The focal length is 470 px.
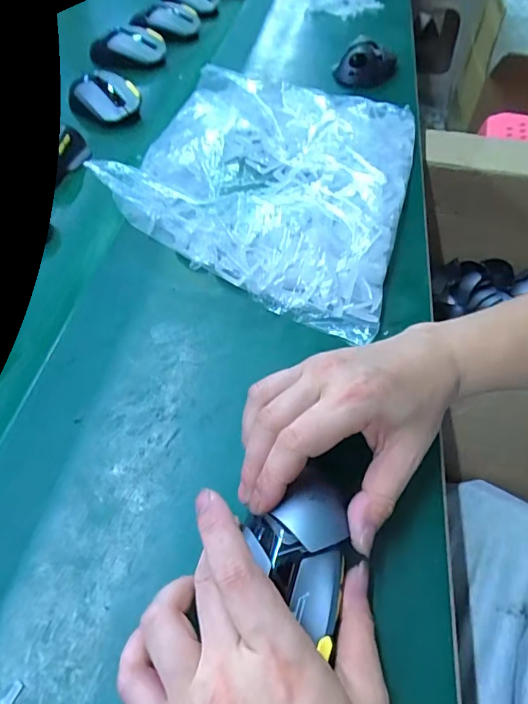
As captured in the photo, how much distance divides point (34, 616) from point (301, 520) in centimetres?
15.7

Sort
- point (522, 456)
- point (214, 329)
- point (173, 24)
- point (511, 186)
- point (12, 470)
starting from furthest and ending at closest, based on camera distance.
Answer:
point (173, 24)
point (511, 186)
point (522, 456)
point (214, 329)
point (12, 470)

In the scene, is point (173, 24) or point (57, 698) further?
point (173, 24)

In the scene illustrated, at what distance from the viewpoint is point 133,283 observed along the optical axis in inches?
16.49

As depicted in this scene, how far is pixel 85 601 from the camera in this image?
26.4 centimetres

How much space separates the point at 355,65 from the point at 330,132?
23.6 cm

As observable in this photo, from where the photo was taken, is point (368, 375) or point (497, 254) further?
point (497, 254)

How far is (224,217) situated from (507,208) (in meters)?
0.475

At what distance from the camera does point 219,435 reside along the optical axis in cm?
32.9

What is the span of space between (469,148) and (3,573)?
2.856 feet

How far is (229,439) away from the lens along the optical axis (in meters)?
0.328

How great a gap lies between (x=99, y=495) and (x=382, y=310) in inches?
10.35

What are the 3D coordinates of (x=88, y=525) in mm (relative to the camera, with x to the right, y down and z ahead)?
(-108, 107, 289)

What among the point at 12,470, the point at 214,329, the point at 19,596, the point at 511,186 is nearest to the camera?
the point at 19,596

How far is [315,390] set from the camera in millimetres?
271

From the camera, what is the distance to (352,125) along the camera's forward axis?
1.747ft

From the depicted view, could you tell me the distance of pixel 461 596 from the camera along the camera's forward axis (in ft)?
1.290

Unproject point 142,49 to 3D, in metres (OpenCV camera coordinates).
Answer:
(-0.192, -0.475, 0.736)

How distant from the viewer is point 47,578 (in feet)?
0.887

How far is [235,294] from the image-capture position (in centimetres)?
41.2

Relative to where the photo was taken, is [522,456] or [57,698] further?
[522,456]

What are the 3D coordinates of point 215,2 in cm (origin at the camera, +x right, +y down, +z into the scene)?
(-9.5, -68.5, 91.9)

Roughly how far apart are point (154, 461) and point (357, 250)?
24.7 centimetres
